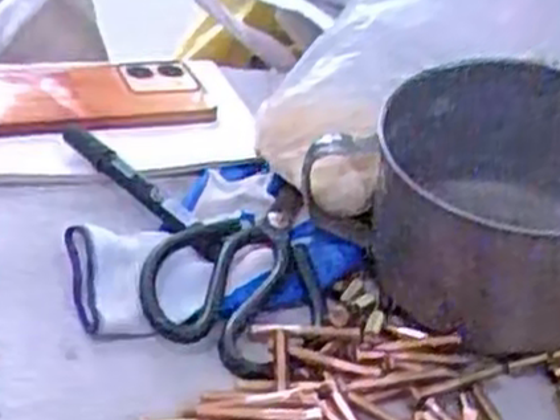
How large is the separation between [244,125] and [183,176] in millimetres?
56

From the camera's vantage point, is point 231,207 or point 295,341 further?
point 231,207

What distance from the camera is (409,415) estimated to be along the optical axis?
45.9 cm

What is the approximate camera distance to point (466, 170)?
54.9 cm

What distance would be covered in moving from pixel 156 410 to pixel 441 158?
218 millimetres

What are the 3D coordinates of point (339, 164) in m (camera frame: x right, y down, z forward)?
(0.032, -0.024, 0.530)

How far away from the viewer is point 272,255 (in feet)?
1.725

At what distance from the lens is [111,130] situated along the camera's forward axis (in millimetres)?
607

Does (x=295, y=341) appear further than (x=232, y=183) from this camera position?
No

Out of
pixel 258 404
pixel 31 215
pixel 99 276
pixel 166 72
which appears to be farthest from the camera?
pixel 166 72

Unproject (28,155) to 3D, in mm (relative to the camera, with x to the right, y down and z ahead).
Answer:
(-149, -32, 565)

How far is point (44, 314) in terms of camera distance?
0.477 metres

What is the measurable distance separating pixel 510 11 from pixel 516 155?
7.8cm

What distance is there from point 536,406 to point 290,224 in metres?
0.160

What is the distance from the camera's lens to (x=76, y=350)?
46.2 cm

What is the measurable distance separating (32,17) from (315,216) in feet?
1.600

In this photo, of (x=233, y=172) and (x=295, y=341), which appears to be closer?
(x=295, y=341)

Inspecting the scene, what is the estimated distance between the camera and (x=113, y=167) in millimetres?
564

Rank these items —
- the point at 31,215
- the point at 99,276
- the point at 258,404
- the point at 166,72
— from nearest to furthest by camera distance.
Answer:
the point at 258,404 → the point at 99,276 → the point at 31,215 → the point at 166,72

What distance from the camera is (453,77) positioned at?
1.715ft

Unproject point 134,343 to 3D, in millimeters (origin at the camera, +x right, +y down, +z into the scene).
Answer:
(-72, 66, 476)

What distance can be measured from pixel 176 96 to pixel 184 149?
3.7 cm

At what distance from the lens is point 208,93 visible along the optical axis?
627mm
